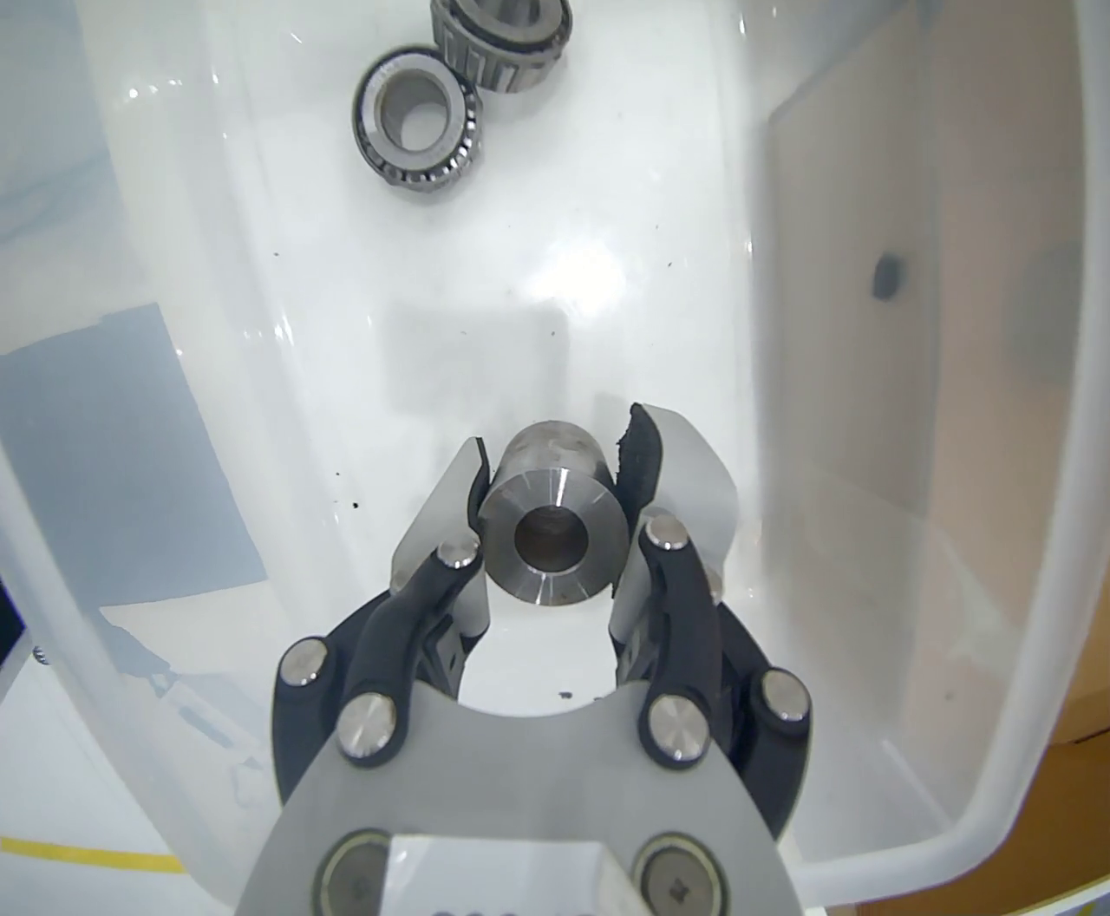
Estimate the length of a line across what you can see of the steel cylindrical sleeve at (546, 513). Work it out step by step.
True size ~ 3.5 cm
Edge pixels: (480, 523), (619, 504)
Size in the image = sqrt((619 - 480)**2 + (523 - 504)**2) = 140 px
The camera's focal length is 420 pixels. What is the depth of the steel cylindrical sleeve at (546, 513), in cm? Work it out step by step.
Depth = focal length * true size / size in the image = 420 * 3.5 / 140 = 10.5 cm
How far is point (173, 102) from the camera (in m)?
0.128
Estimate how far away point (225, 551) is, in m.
0.178
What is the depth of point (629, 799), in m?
0.051
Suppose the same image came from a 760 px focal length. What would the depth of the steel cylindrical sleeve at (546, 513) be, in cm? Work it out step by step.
Depth = focal length * true size / size in the image = 760 * 3.5 / 140 = 19.0 cm
